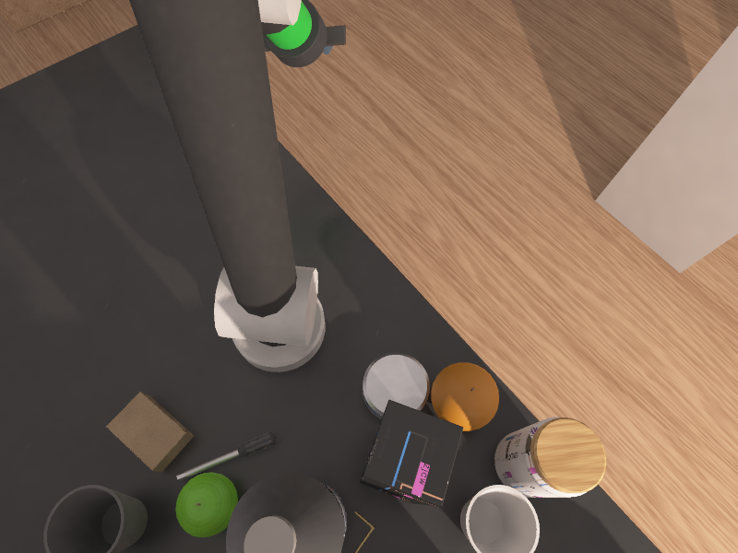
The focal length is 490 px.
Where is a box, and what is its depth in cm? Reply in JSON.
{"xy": [149, 431], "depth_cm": 58.5}
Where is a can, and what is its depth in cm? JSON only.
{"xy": [395, 382], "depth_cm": 61.6}
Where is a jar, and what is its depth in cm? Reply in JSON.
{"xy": [551, 459], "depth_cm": 47.9}
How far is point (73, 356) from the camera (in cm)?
65.3
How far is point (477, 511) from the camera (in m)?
0.586
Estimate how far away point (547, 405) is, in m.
1.246
